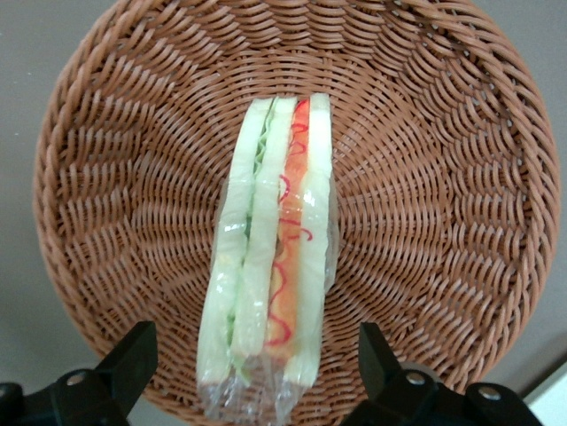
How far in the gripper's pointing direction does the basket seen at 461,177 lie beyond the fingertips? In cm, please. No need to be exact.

6 cm.

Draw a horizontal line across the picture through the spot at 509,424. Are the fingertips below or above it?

The fingertips appear above the spot at 509,424 in the picture.

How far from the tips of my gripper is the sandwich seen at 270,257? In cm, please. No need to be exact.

approx 4 cm

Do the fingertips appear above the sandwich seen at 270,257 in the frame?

No.

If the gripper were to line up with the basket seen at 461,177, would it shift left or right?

Right, no doubt.

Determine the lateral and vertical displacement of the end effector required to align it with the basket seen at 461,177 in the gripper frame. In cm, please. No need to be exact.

Move the gripper 12 cm right and 7 cm up.

